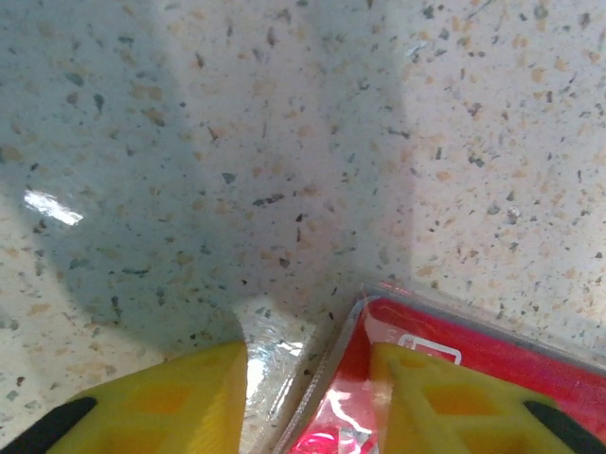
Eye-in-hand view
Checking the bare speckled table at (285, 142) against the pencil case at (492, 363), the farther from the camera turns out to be the pencil case.
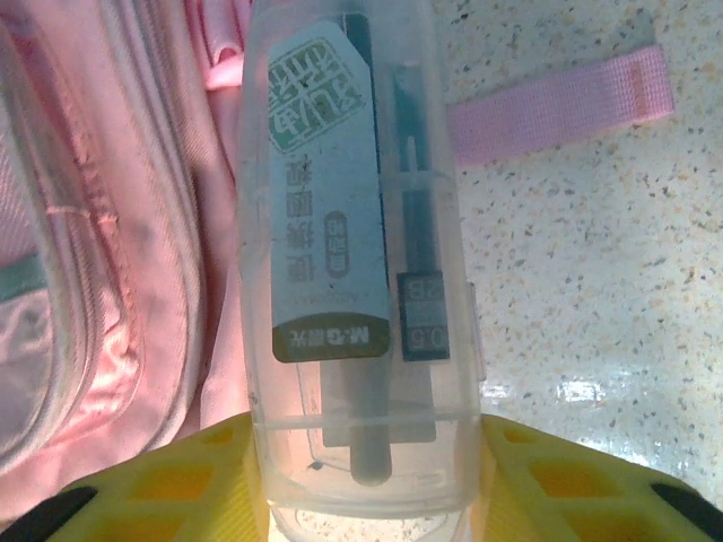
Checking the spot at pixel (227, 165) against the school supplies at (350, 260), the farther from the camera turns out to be the spot at pixel (227, 165).
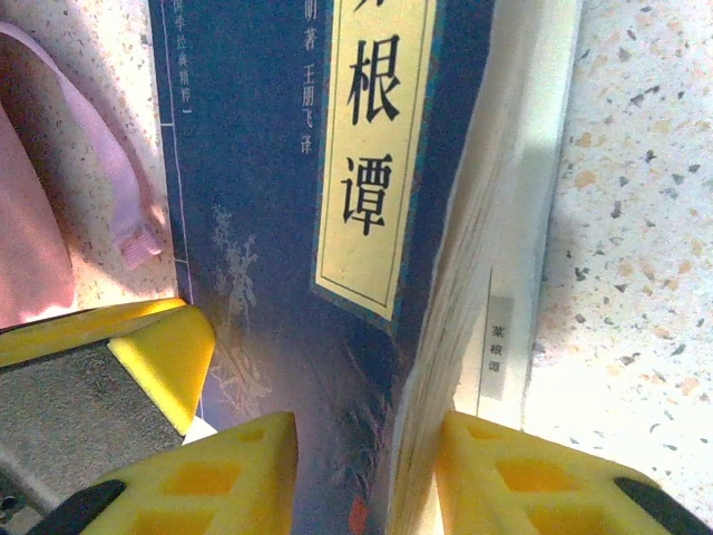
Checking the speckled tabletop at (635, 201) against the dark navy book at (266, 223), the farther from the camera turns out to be the dark navy book.
